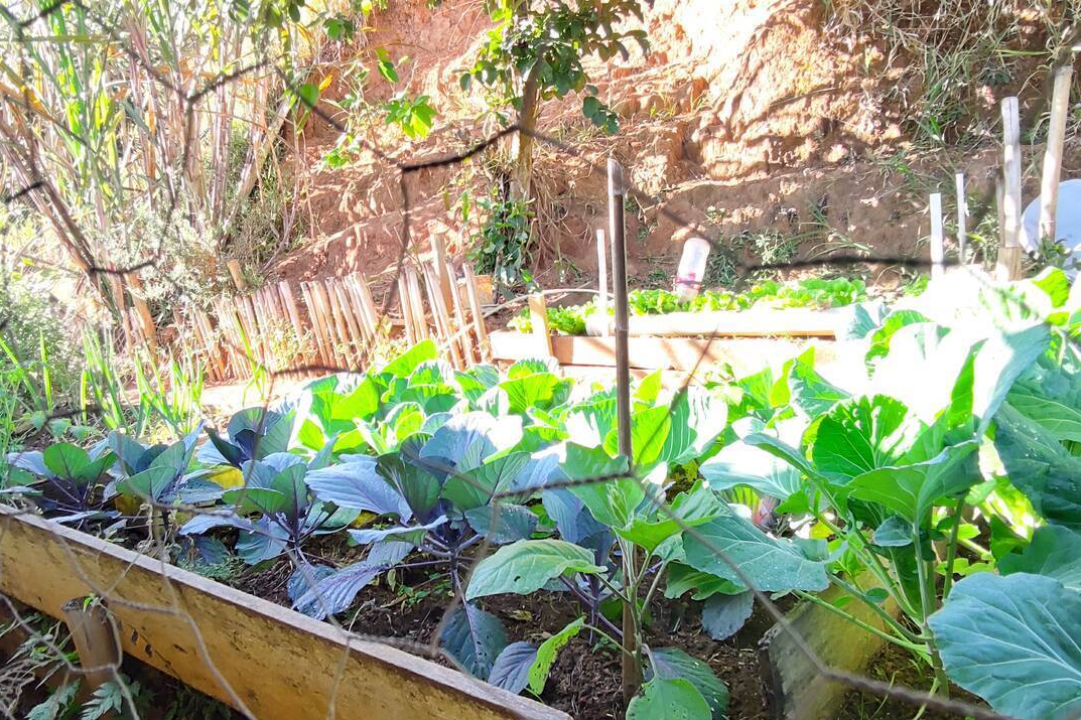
Measured side to side, is the wooden beam seen at <656, 352> larger than 0.08 m?
A) No
B) Yes
B)
How far from the camera would you say the leafy green vegetable seen at <1054, 658> is?
A) 1.27 m
B) 1.95 m
A)
